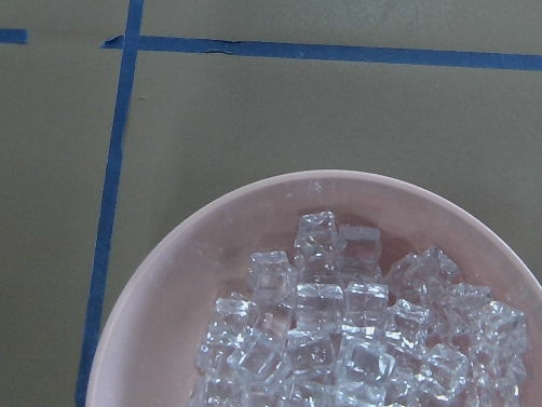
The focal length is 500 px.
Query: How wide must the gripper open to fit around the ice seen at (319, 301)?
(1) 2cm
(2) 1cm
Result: (1)
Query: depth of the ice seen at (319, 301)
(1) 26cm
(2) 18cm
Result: (1)
